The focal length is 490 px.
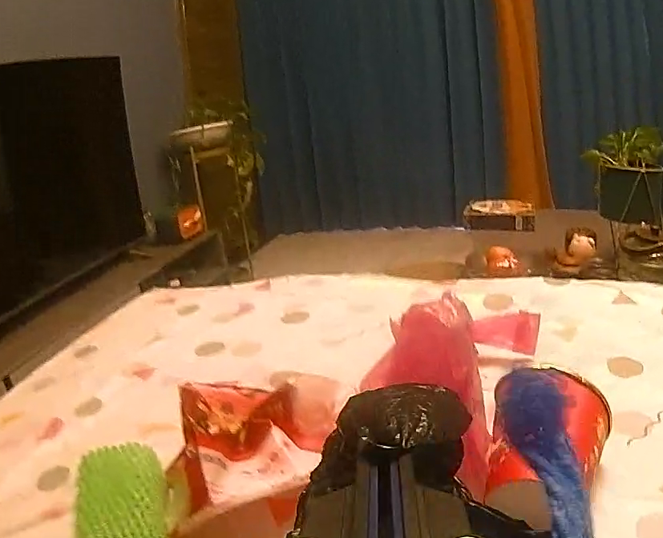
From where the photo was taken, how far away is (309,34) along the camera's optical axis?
122.14 inches

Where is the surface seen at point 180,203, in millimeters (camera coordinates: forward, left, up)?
(2367, 743, 333)

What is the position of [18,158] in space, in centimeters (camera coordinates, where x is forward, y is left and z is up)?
(142.7, 107.2, 41.1)

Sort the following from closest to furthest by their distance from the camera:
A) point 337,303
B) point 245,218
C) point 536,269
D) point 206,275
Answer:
point 337,303, point 536,269, point 206,275, point 245,218

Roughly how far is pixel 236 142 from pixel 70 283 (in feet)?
3.442

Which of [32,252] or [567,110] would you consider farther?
[567,110]

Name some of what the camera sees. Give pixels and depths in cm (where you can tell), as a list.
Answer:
- blue foam net [557, 484]
- crumpled black plastic bag [405, 416]: 12.5 cm
- green foam net [120, 500]

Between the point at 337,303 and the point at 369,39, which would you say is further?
the point at 369,39

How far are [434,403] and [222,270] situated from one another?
2200mm

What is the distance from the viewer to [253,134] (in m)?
2.421

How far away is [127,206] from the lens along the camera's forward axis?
1.965 metres

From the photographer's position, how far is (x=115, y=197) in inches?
74.84

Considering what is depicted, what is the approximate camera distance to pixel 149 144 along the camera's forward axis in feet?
7.481

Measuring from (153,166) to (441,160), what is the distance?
177.2cm

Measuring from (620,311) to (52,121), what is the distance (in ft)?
5.964

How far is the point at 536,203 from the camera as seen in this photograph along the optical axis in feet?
9.650

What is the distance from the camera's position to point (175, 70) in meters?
2.484

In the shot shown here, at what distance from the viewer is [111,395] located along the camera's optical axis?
0.433 meters
